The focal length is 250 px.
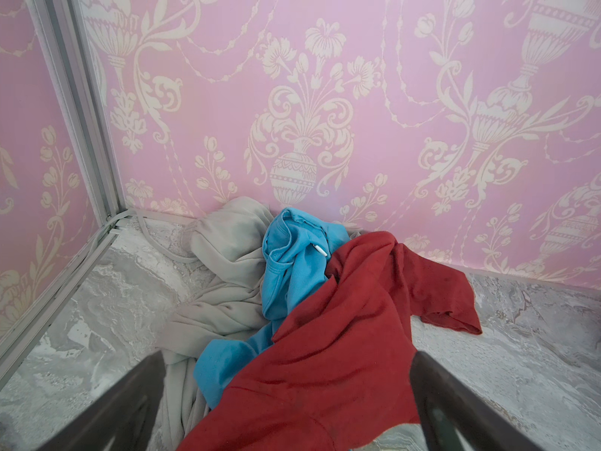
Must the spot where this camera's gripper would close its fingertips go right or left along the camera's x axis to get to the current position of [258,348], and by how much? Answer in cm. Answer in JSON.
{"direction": "left", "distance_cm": 4.4}

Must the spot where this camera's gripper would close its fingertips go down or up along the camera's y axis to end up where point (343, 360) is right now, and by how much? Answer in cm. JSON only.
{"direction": "down", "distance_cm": 7.7}

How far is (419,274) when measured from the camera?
456 millimetres

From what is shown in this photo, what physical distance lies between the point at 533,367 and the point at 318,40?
55.0cm

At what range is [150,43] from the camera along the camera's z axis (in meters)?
0.33

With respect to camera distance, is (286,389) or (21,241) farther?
(21,241)

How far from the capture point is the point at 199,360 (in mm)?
246

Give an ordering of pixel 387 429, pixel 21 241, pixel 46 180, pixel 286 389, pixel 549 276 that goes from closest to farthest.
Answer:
pixel 286 389
pixel 387 429
pixel 21 241
pixel 46 180
pixel 549 276

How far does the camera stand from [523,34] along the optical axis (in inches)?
13.00

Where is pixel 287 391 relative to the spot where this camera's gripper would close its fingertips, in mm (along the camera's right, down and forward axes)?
(-7, 90, 134)

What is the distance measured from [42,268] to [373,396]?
0.47 metres

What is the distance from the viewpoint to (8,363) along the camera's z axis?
0.26m

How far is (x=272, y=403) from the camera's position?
0.22 metres

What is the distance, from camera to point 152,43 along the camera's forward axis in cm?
32.6

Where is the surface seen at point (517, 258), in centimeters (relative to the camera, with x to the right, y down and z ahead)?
(46.2, 6.4, 56.8)

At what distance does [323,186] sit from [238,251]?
188mm

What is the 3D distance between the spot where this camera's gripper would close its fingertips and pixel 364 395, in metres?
0.20

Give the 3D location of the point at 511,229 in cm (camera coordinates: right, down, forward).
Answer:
(41.3, 0.7, 52.0)

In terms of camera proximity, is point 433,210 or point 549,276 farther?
point 549,276

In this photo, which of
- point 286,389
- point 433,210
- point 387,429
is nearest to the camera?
point 286,389

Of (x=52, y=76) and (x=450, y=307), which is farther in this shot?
(x=450, y=307)

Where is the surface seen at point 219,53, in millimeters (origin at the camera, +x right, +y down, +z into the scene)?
(-112, -219, 335)

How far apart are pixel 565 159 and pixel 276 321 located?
52.0 cm

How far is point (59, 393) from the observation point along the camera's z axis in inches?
9.64

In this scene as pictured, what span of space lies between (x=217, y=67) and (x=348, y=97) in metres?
0.19

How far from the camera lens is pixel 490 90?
0.37m

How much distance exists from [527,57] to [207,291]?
1.697 feet
